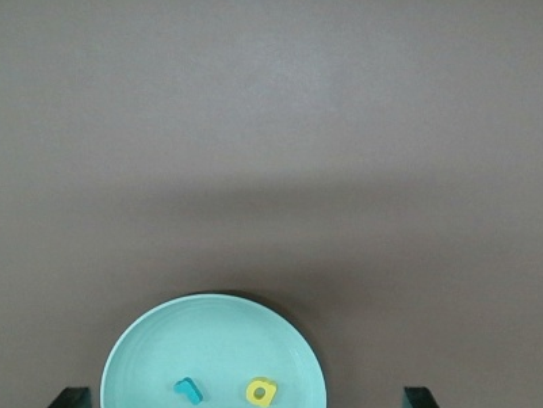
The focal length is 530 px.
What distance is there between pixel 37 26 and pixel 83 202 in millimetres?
153

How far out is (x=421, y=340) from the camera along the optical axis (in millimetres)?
475

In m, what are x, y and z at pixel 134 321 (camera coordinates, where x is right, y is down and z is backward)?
(-0.124, 0.107, -0.478)

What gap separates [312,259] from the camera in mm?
466

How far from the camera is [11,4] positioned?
43.9 centimetres

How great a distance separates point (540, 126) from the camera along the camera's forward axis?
444 millimetres

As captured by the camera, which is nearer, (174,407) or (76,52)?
(76,52)

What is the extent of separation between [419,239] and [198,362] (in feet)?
0.74

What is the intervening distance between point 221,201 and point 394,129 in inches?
6.37

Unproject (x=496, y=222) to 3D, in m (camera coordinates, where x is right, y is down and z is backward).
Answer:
(0.198, 0.017, -0.457)

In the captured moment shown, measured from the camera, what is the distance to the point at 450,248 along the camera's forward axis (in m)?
0.46

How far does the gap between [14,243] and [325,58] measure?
0.32 m

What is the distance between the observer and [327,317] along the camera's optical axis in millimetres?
473

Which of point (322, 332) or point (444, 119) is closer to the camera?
point (444, 119)

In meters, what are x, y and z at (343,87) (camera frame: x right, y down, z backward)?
(0.061, -0.099, -0.443)

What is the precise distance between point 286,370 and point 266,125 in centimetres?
21.9

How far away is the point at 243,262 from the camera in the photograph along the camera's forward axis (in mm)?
468

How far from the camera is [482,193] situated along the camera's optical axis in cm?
45.4

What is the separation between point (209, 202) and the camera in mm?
461

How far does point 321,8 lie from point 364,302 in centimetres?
25.7
